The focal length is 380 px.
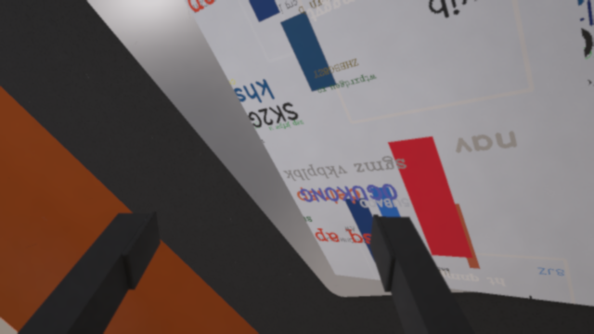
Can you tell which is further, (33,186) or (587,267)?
(33,186)

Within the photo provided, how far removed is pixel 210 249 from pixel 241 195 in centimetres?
11.9

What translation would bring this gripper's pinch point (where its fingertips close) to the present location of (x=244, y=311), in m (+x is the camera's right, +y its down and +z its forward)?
(-0.052, 0.152, 0.326)

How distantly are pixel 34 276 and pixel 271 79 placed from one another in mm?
459

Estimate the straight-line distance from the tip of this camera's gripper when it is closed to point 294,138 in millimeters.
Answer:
116

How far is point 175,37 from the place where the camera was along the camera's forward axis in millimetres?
234

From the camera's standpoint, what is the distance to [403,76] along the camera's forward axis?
0.573 feet

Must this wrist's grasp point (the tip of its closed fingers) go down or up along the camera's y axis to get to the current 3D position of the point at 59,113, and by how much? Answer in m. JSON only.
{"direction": "up", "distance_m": 0.074}

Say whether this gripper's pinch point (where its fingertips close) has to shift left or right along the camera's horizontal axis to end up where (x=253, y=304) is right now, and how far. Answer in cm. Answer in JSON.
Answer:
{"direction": "left", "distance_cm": 3.8}

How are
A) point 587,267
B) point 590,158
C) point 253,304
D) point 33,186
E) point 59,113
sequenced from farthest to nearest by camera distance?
1. point 33,186
2. point 253,304
3. point 59,113
4. point 587,267
5. point 590,158

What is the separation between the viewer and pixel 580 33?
13.3 centimetres

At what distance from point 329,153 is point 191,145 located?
0.413 feet

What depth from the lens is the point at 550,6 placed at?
0.132m

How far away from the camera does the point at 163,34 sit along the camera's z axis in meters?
0.237

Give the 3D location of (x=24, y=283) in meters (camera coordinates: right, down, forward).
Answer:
(-0.342, 0.146, 0.475)

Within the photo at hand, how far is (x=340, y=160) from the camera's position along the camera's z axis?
0.226m

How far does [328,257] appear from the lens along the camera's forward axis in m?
0.292

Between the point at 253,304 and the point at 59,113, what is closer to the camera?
the point at 59,113

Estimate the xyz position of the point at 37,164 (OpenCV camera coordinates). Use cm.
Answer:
(-36.6, -0.3, 53.4)

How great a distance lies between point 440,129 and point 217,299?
0.517 m

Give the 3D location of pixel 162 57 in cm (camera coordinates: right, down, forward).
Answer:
(-8.9, -7.2, 25.1)

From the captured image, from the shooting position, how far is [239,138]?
0.261m

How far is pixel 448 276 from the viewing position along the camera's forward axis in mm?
239

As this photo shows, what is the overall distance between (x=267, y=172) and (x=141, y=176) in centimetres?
17.2

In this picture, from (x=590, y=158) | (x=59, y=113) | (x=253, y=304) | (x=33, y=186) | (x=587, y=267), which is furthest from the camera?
(x=33, y=186)

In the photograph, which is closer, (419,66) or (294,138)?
(419,66)

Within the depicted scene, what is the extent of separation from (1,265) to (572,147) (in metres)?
0.588
